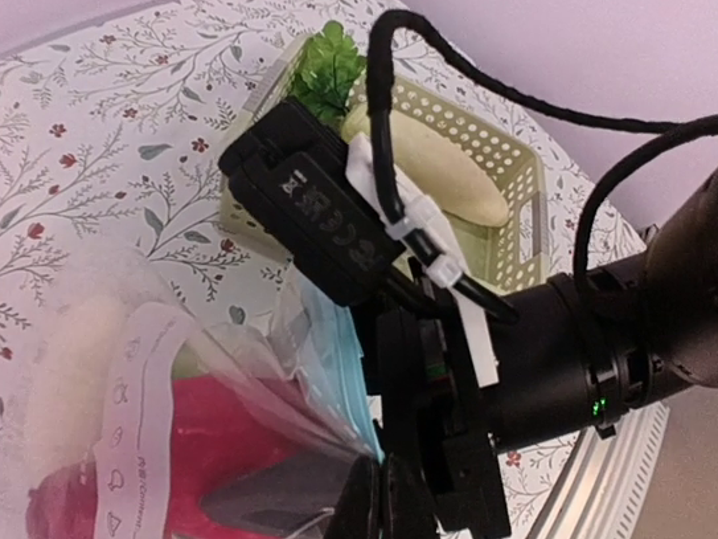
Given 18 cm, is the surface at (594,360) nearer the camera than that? yes
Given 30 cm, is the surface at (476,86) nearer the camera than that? no
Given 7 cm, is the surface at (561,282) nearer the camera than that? no
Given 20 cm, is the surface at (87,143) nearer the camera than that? no
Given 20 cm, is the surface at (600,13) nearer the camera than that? no
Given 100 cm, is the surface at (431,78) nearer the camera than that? yes
